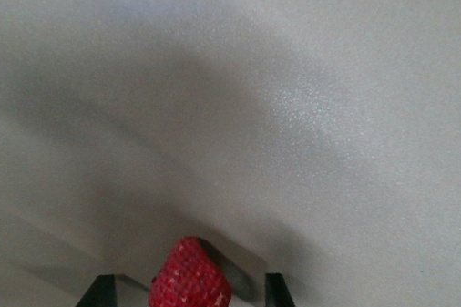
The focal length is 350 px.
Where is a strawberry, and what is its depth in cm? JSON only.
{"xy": [189, 296], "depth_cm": 12.8}
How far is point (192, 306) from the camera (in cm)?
12.8
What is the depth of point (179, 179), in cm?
13.8
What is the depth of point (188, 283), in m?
0.130
